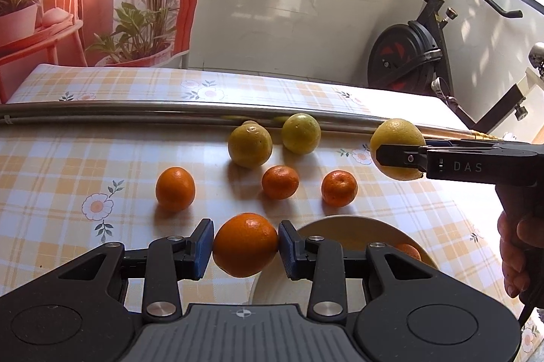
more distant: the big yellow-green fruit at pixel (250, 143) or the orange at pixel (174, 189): The big yellow-green fruit.
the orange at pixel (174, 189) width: 3.5 cm.
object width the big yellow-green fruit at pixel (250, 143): 4.5 cm.
